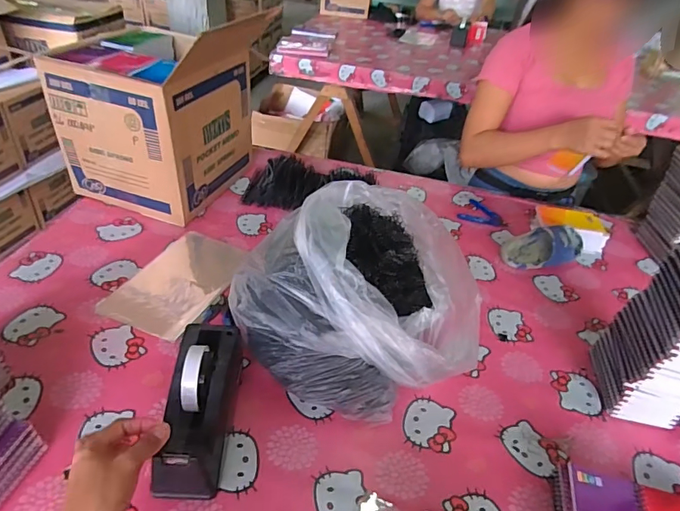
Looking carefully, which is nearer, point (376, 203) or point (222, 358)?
point (222, 358)

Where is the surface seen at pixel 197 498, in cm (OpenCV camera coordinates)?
(-17.4, 29.7, 56.4)

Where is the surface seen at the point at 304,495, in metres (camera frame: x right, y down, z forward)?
(-0.045, 0.302, 0.581)

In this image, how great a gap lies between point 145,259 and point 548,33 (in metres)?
1.155

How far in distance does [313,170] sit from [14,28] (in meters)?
1.954

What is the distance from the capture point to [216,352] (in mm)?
627

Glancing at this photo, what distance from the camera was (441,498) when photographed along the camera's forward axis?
1.947ft

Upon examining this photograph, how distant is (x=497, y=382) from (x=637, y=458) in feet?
0.694

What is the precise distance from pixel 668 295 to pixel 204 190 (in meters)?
0.875

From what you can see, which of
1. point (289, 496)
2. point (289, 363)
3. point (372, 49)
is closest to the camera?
point (289, 496)

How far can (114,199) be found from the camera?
1039 mm

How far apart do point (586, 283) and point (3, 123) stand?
2244 mm

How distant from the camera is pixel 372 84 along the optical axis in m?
2.142

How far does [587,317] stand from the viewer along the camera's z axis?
88.9cm

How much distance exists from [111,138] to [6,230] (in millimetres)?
1549

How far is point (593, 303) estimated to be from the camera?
0.924 meters

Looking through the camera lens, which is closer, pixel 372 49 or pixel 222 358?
pixel 222 358

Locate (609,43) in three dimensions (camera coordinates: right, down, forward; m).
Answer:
(0.662, -0.519, 1.124)

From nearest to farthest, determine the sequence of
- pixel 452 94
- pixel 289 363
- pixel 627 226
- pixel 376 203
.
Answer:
1. pixel 289 363
2. pixel 376 203
3. pixel 627 226
4. pixel 452 94

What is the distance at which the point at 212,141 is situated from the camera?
101.3cm

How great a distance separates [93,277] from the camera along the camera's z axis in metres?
0.856

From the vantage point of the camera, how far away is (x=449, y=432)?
2.180ft

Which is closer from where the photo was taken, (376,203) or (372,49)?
(376,203)
